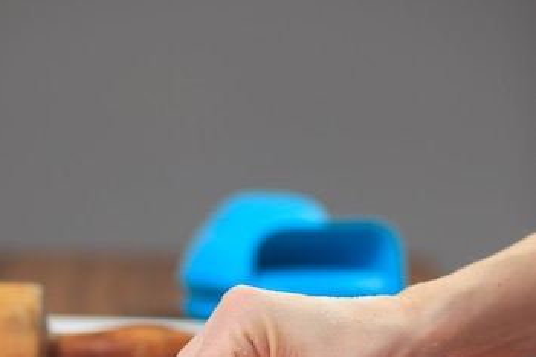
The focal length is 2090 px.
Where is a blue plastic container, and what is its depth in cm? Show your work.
Position in the image: (287, 252)
Opposite edges: (184, 252), (402, 250)
Apparent span = √((402 - 184)² + (252 - 250)²) = 218 px
True span ≈ 12.9 cm
Distance = focal length × true span / apparent span = 2090 × 12.9 / 218 = 123.7 cm
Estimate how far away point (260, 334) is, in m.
0.712
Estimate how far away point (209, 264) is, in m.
1.231
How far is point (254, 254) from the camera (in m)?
1.223
